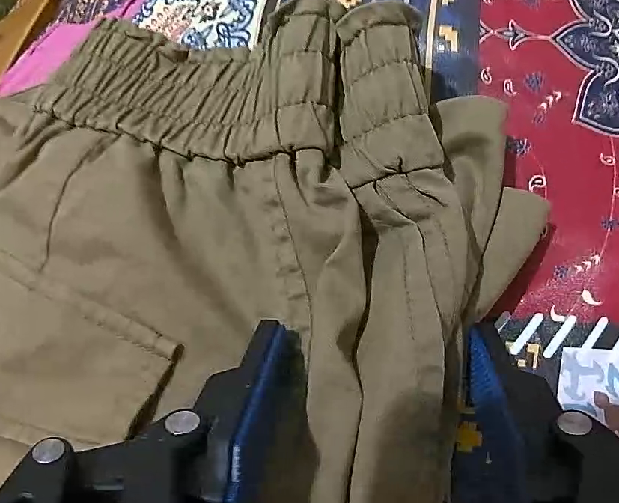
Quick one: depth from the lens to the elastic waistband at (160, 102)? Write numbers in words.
Sixteen centimetres
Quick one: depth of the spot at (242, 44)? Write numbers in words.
Twenty centimetres
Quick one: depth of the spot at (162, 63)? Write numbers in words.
Seventeen centimetres
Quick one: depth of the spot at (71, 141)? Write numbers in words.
Sixteen centimetres
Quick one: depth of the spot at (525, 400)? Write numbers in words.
Eight centimetres
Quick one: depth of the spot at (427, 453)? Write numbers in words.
Ten centimetres
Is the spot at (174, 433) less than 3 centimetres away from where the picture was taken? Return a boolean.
False
